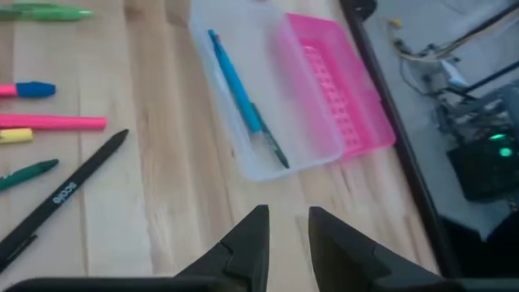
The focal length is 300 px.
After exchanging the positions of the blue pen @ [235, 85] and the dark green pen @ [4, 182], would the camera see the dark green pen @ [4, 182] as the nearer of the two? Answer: No
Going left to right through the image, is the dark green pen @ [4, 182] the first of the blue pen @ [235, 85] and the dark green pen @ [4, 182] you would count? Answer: Yes
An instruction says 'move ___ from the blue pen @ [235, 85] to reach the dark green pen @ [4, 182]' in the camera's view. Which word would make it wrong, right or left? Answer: Right
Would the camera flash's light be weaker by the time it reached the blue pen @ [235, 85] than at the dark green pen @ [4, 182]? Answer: Yes
